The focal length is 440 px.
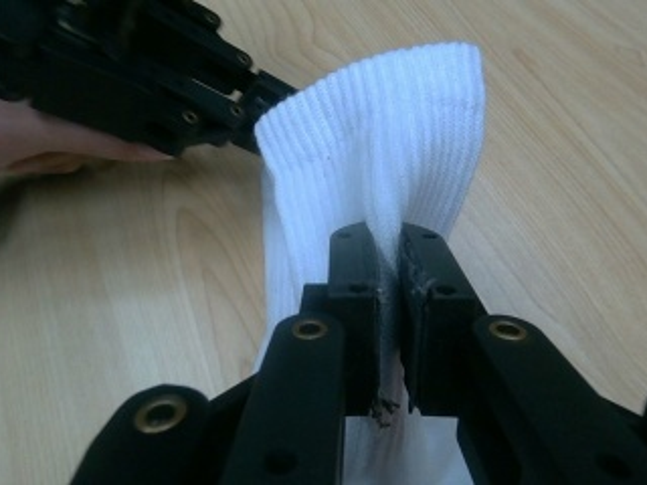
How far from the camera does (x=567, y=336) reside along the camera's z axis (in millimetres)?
187

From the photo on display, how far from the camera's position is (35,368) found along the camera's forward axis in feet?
0.650

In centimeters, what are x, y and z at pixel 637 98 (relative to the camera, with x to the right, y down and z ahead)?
(18.2, -8.4, 24.6)

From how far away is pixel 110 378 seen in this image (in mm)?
194

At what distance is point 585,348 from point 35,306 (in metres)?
0.251

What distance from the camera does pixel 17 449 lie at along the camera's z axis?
0.599ft

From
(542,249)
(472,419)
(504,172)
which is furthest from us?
(504,172)

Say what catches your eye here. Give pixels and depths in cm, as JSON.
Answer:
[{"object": "sock", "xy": [387, 130], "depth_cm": 10.2}]

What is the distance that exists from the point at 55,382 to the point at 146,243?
0.240 feet

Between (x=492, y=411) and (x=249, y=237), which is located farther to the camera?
(x=249, y=237)

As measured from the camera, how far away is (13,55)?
0.144 metres

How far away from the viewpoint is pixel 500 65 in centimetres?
26.6

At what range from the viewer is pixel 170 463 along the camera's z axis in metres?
0.050

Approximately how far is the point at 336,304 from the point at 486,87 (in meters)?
0.233

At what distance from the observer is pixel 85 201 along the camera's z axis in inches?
9.42

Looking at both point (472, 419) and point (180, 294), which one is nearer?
point (472, 419)

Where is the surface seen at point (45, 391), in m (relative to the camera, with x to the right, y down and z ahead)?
(-0.120, 0.064, 0.193)

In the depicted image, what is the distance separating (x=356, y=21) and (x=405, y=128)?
0.229m
